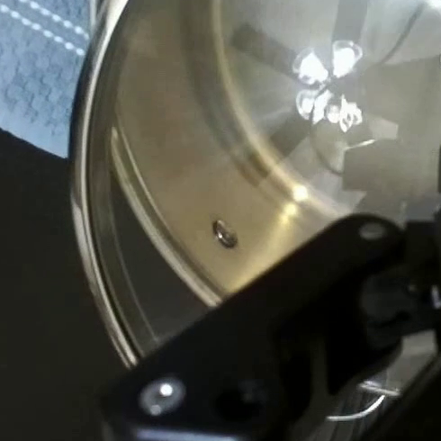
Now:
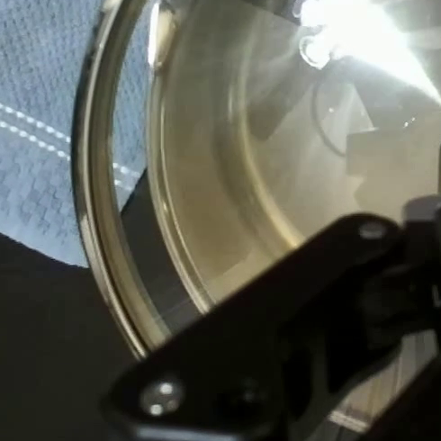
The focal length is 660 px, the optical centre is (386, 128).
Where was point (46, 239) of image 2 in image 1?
[35, 129]
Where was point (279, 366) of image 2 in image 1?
on the gripper
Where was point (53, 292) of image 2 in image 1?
[45, 186]
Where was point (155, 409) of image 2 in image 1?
on the gripper
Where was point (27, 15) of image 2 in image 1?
out of view
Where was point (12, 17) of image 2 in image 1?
out of view
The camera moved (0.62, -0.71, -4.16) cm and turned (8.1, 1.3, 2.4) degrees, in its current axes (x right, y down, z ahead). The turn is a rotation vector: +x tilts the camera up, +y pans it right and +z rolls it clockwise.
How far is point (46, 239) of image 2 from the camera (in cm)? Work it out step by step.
Same point in image 1: (35, 129)
Lens distortion: small
With the camera's turn undone = (35, 129) rotated by (-8.1, -1.3, -2.4) degrees = (14, 239)
Shift in x = 14 - 46 = -32 px
Pixels from centre = 14 - 386 = -372 px
Depth = (focal length × move right - pixels from centre × move ahead) / shift = (660 × 0.62 - (-372) × (-4.16)) / (-32) = (409.2 - 1547.52) / (-32) = -1138.32 / (-32) = 35.6 cm
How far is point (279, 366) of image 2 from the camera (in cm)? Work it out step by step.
Same point in image 1: it moves with the camera, so can't triangulate
Depth ≈ 9.1 cm
